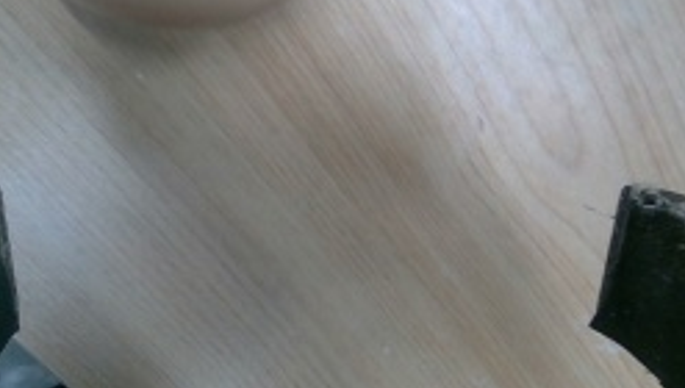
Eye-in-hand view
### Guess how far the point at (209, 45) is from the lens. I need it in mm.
117

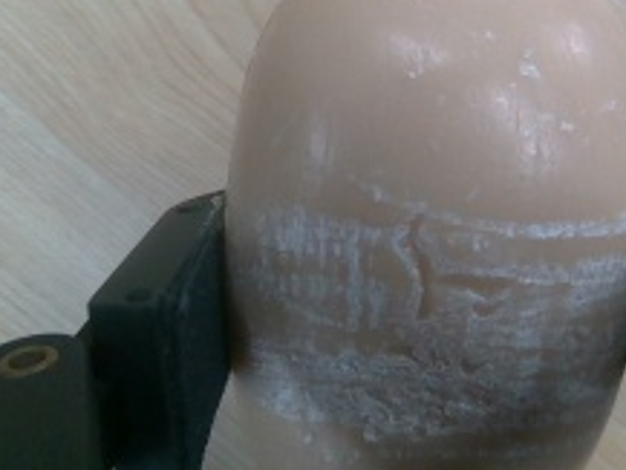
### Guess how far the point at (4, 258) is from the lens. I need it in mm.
136

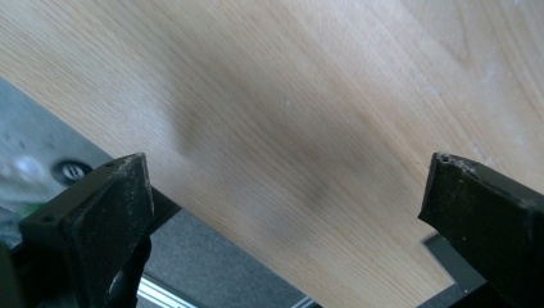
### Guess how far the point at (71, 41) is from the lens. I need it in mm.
96

